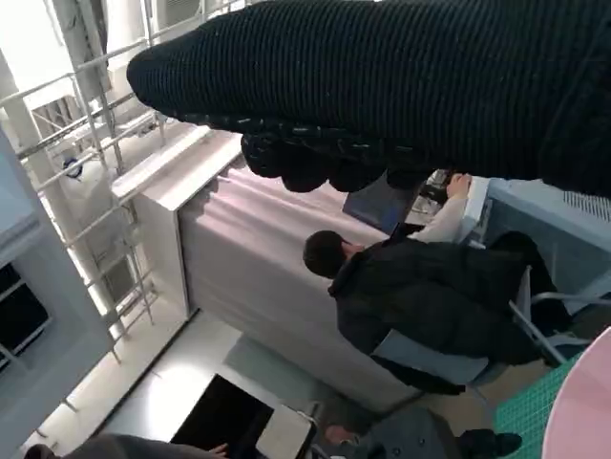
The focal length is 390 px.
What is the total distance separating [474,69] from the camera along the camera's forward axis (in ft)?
0.20

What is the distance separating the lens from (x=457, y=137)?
0.214 feet

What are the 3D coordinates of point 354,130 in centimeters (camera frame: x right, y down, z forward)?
(0.9, -1.8, 7.2)

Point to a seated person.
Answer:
[430,296]

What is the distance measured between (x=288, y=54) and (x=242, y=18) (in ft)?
0.05

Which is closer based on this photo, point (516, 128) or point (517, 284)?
point (516, 128)

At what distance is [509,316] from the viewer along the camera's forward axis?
102.3 cm

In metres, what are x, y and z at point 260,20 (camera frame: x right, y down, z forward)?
(-0.008, -0.039, 0.073)

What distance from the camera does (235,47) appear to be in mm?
74

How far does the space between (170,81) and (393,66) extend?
47 millimetres

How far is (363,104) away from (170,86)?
42 millimetres

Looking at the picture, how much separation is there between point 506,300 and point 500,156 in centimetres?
111.6

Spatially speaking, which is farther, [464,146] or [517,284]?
[517,284]

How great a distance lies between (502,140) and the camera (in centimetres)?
6.3

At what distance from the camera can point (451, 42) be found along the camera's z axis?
0.06m

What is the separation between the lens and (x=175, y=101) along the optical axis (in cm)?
8.3

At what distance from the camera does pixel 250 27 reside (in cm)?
7.3
